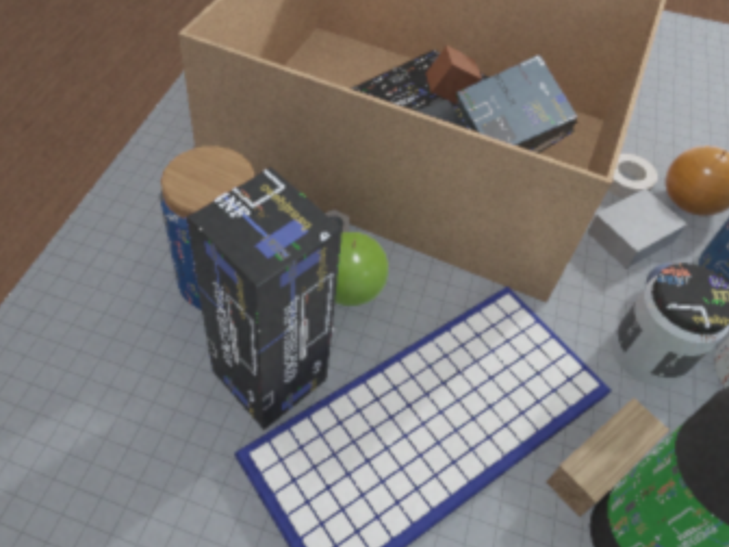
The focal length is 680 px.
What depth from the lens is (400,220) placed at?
2.213 ft

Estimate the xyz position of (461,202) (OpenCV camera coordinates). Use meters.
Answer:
(0.087, -0.065, 0.622)

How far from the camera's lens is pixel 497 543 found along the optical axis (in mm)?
541

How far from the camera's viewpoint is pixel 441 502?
540 millimetres

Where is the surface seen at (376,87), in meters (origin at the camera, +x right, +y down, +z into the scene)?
(0.014, -0.214, 0.769)

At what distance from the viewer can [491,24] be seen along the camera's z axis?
2.639 ft

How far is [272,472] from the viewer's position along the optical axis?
1.761 feet

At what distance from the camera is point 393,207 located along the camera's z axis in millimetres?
664

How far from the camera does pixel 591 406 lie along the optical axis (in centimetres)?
60.7

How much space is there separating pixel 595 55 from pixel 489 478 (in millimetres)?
499

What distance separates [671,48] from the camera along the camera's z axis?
95.0 cm

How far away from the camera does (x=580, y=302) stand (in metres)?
0.681

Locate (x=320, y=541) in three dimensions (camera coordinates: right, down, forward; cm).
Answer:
(-3.3, 19.5, 51.1)
